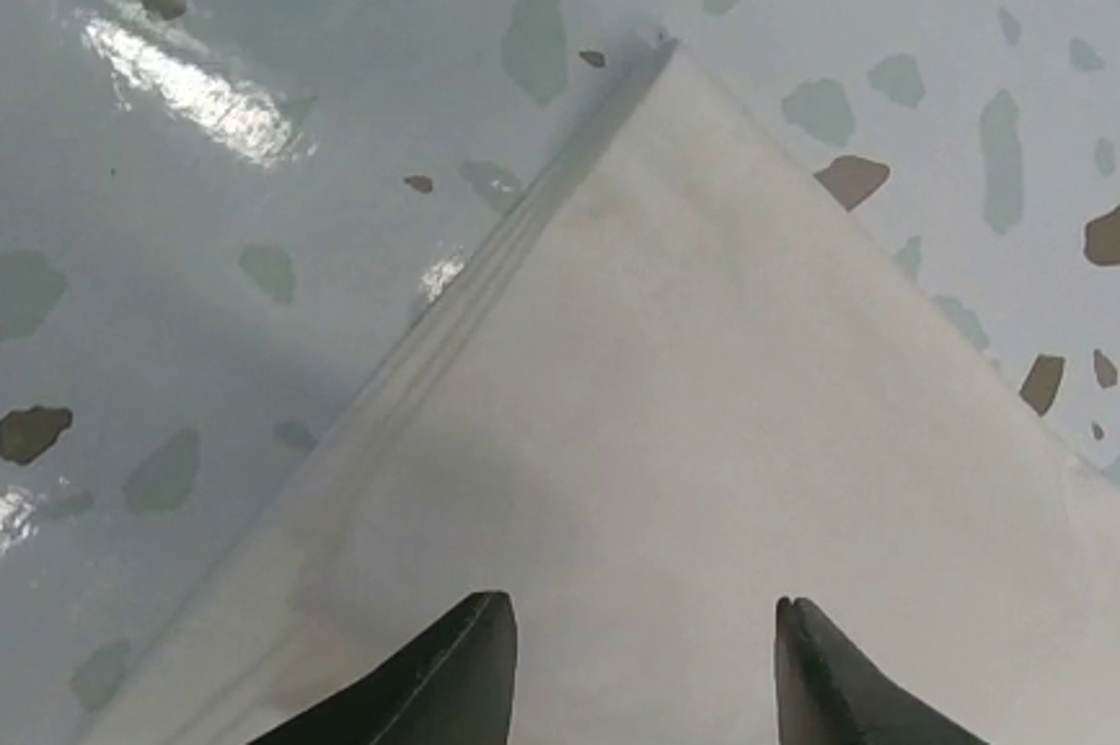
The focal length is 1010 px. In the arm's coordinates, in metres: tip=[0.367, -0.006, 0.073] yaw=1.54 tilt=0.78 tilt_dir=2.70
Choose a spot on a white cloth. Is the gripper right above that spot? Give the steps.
White cloth: at (684, 410)
Spot straight below the gripper: (540, 529)
Offset right in the picture ≈ 0.031 m
Offset up in the picture ≈ 0.023 m
Picture right, in the arm's axes = (cos(yaw), sin(yaw)) = (cos(1.54), sin(1.54)) = (0.031, 1.000)
Picture up, in the arm's axes = (-sin(yaw), cos(yaw)) = (-1.000, 0.031)
Move = offset right × picture right + offset up × picture up = 0.031 × (0.031, 1.000) + 0.023 × (-1.000, 0.031) = (-0.022, 0.032) m
Target = tip + move = (0.367, -0.006) + (-0.022, 0.032) = (0.345, 0.026) m
Length of the move = √((-0.022)² + 0.032²) = 0.039 m
Lined up (within 0.02 m)? 0.039 ≥ 0.02, so no
